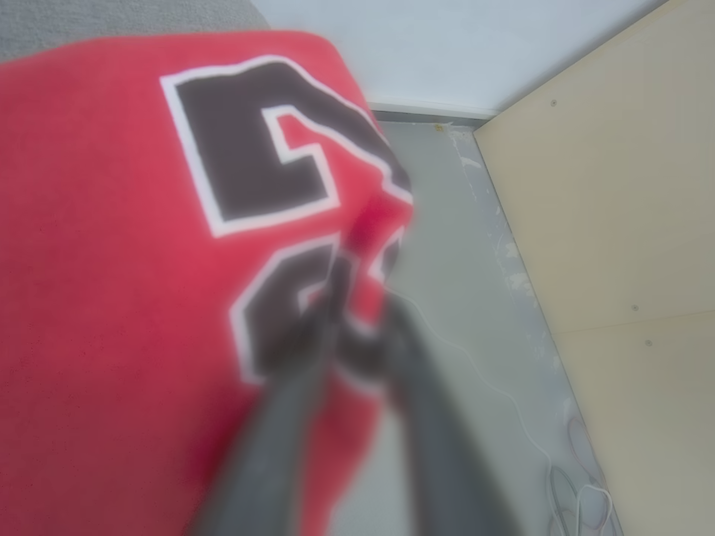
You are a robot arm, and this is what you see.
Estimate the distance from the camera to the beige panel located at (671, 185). Roughly 68.0 cm.
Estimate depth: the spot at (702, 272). Roughly 65.4 cm.
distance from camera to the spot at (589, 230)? Roughly 80.7 cm.
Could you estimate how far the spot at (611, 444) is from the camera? Roughly 78.8 cm.
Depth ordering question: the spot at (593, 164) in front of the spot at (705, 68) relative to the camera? No.
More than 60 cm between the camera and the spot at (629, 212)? Yes.
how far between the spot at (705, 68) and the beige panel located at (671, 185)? Roughly 20.1 cm.
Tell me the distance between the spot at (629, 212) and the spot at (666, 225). Roughly 7.1 cm.
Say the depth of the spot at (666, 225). Roughly 69.3 cm.
